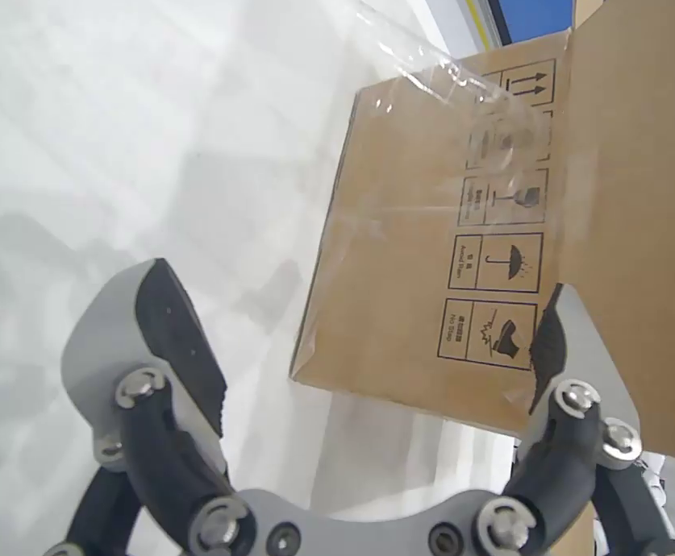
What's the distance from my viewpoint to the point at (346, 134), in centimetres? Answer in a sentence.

From where the picture was taken, the point at (346, 134) is about 30.3 centimetres away.

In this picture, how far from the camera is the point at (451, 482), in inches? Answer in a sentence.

The distance from the camera to the point at (451, 482) is 20.3 inches.

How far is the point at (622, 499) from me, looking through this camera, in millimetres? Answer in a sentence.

Measured from the camera, the point at (622, 499) is 70 millimetres away.

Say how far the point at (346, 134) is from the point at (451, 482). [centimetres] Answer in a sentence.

A string stretched from the point at (346, 134) to the point at (451, 482) would measure 47.2 centimetres.

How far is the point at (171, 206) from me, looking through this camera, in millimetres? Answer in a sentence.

Measured from the camera, the point at (171, 206) is 197 millimetres away.

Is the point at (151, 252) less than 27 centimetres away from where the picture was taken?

yes

